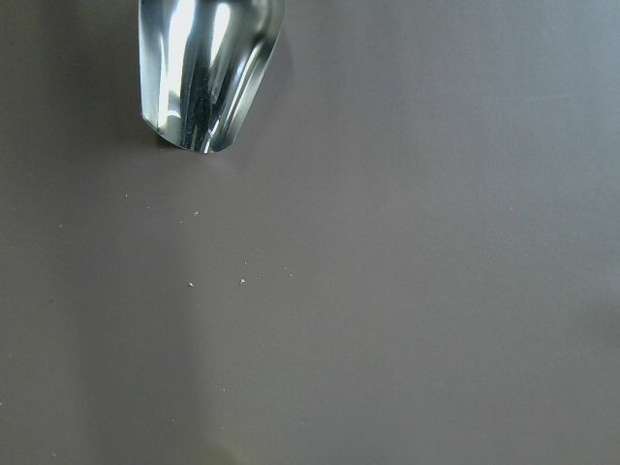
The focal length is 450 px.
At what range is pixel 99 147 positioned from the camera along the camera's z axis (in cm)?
33.3

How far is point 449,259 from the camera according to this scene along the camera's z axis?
350 millimetres

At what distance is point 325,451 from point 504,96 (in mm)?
311

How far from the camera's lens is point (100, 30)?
32.8 cm

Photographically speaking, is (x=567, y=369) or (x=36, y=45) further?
(x=567, y=369)

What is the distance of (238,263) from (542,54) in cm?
28.3

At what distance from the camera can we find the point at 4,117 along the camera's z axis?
12.93 inches

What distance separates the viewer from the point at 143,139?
334 mm

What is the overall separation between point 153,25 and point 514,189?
289mm

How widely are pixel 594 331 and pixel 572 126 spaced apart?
0.165 metres

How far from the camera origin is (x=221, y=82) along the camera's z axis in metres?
0.319

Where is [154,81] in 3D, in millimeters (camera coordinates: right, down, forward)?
(-108, -103, 309)

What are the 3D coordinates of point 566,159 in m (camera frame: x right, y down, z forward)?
(0.199, -0.056, 0.350)

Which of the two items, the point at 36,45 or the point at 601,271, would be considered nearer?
the point at 36,45

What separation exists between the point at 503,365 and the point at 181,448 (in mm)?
262

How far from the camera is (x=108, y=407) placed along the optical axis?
34.5 cm

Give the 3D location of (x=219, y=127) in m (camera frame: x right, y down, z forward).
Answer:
(-0.067, -0.075, 0.326)

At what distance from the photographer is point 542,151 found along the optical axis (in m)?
0.348

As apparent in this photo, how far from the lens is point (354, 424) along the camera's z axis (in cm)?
35.5

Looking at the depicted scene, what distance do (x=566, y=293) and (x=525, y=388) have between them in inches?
3.29
